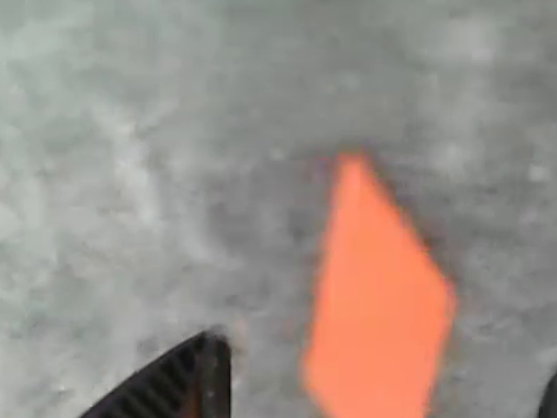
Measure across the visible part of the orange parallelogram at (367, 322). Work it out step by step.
True size ≈ 3.0 cm
Edge pixels: (315, 313), (448, 336)
Size in pixels = √((448 − 315)² + (336 − 313)²) = 135 px
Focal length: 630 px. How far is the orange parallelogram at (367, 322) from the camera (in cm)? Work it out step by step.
Distance from the camera = focal length × true size / size in pixels = 630 × 3.0 / 135 = 14.0 cm
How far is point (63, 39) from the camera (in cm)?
11.8
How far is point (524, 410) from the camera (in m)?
0.147
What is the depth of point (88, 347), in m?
0.144
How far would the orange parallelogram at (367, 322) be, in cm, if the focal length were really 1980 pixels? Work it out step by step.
Distance from the camera = focal length × true size / size in pixels = 1980 × 3.0 / 135 = 44.0 cm
